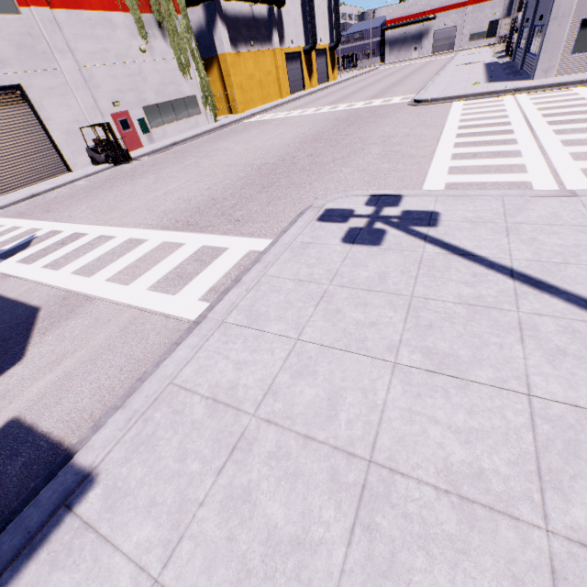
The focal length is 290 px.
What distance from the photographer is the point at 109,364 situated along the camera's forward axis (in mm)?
4516

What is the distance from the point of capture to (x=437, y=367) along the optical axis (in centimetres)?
323

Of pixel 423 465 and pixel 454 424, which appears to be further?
pixel 454 424

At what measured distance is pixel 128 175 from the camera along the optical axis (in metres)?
15.7

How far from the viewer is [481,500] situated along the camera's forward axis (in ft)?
7.45

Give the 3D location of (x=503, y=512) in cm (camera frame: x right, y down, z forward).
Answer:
(157, 163, 219)

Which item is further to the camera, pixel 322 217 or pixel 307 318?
pixel 322 217

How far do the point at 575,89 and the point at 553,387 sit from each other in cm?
1993

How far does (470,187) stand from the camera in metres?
7.46

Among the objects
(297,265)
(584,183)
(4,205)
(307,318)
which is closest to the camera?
(307,318)

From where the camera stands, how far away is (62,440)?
11.8 feet

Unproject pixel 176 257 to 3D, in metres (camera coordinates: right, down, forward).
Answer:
(-2.80, -0.87, 7.04)

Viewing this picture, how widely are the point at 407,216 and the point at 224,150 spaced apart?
1415 cm

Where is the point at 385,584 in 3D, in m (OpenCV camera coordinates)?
(0.63, 1.98, 2.00)

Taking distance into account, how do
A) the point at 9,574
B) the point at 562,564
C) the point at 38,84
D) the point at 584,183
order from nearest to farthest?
the point at 562,564 < the point at 9,574 < the point at 584,183 < the point at 38,84

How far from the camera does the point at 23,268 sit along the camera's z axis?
8.02m

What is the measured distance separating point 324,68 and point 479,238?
5570cm

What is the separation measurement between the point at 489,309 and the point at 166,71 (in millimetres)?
28259

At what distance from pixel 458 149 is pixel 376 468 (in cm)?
1103

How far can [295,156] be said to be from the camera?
42.9ft

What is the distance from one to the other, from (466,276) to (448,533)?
3309 millimetres

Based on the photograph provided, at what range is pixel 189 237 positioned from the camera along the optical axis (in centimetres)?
787
